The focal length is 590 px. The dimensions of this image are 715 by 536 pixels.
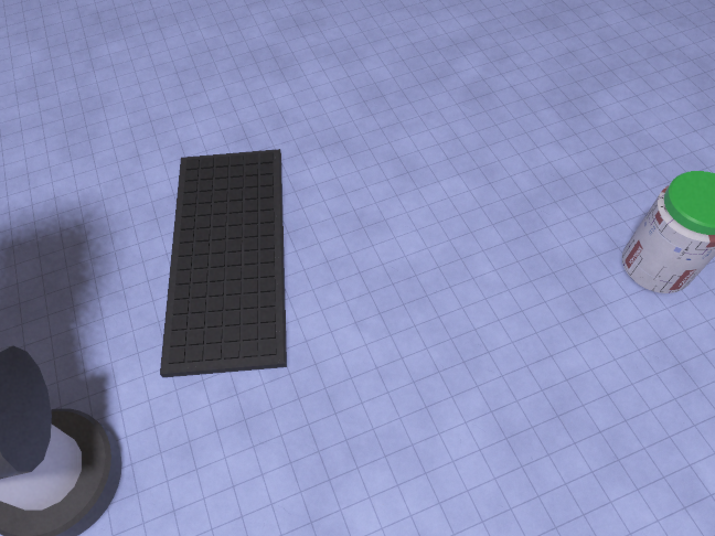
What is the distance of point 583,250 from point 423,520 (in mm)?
353

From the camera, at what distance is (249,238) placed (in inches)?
26.73

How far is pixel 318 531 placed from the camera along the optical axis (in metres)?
0.53

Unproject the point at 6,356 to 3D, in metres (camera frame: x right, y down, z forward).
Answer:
(-0.247, 0.062, 0.404)

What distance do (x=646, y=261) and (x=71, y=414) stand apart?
0.60 m

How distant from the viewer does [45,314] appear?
649 mm

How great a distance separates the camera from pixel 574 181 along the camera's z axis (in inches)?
29.02

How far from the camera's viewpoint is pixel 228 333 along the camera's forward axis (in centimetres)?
61.4

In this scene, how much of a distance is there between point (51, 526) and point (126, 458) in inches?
3.36

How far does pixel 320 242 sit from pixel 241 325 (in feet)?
0.47

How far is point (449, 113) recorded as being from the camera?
806 mm

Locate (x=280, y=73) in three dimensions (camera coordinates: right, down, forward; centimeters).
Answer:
(-11.3, -28.6, 85.8)

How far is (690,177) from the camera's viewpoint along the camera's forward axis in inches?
22.77

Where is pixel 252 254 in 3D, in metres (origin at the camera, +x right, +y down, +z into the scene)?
(-0.121, -0.016, 0.667)

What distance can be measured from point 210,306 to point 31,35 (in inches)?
24.28

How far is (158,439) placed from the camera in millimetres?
572

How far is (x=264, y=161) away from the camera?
743mm
